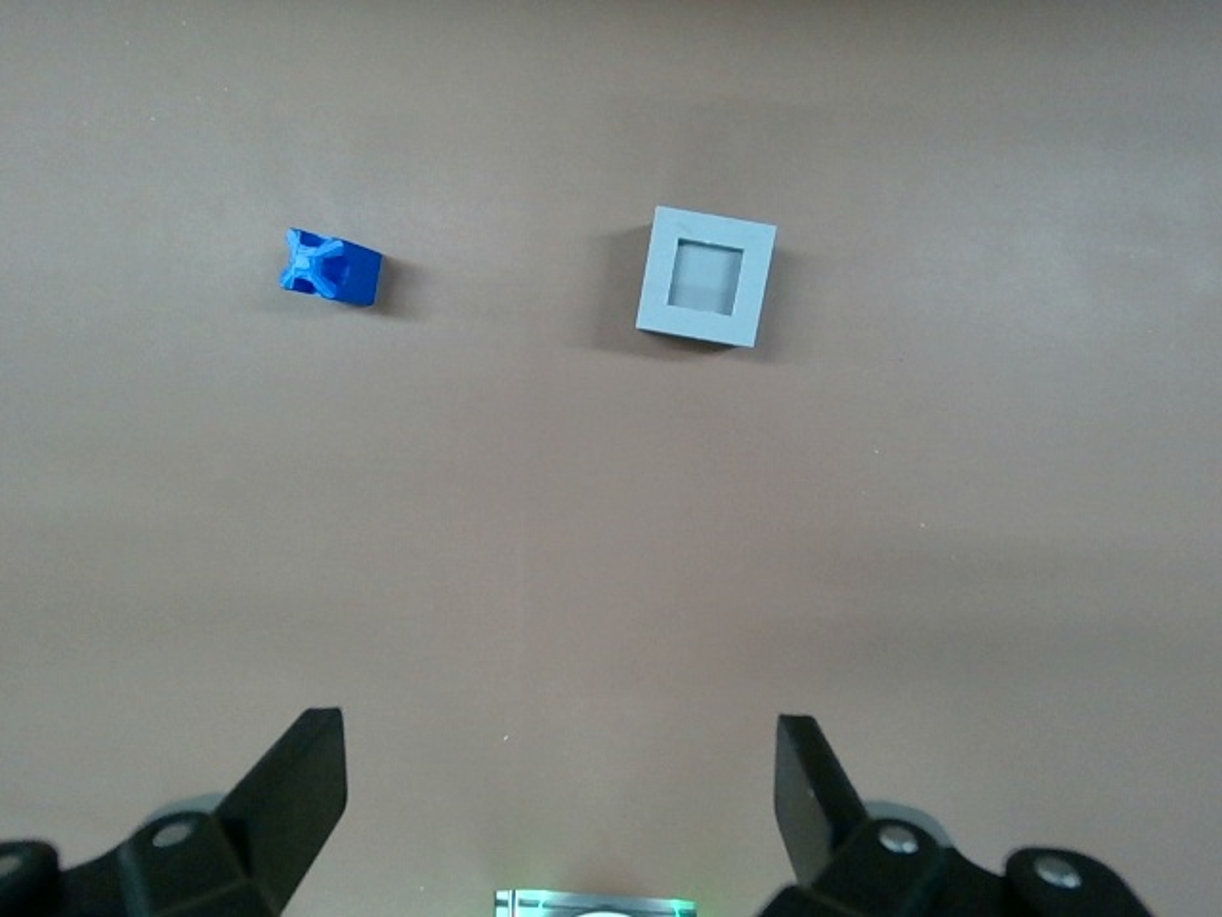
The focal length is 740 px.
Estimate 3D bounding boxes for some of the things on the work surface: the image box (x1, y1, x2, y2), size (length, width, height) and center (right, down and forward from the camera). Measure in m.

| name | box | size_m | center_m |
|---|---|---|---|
| blue plastic block | [281, 227, 382, 306] | [0.046, 0.045, 0.089] | [-0.217, -0.148, 0.584] |

